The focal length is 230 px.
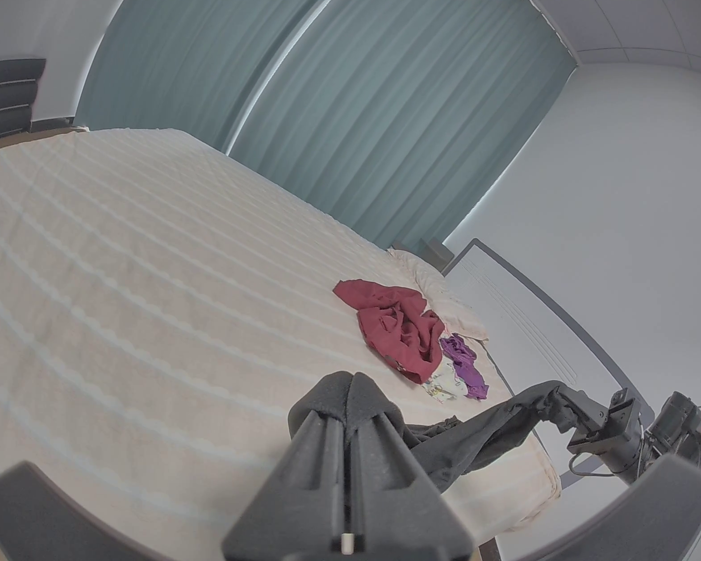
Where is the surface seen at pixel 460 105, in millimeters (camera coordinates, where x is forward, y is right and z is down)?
(1311, 790, -1244)

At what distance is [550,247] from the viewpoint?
1.03 metres

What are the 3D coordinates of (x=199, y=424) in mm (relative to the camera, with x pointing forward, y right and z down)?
(218, -180, 172)

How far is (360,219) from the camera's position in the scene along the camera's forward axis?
1.73 m

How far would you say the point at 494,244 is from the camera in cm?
140.7

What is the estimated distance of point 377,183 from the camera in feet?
5.21

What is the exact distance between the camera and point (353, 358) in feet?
1.64

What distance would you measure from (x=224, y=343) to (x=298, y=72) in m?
1.62

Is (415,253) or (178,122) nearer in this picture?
(178,122)

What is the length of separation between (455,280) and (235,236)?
4.683 feet

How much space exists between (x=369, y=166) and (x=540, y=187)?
3.911ft

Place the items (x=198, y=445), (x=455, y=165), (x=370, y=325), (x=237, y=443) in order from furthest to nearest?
1. (x=455, y=165)
2. (x=370, y=325)
3. (x=237, y=443)
4. (x=198, y=445)

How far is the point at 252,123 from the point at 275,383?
1.60 m

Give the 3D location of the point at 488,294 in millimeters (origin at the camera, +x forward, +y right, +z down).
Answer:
(1260, 820, 84)

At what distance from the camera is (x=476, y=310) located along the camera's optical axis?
4.211ft

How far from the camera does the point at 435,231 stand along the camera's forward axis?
1853 mm

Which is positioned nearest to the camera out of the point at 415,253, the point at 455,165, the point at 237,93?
the point at 237,93

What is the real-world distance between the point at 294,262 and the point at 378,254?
71.2cm

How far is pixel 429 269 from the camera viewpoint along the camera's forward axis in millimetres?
1448

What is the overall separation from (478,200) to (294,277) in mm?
1778

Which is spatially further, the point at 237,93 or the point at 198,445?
the point at 237,93

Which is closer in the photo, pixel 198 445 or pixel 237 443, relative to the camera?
pixel 198 445

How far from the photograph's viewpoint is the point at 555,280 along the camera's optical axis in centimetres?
94.4
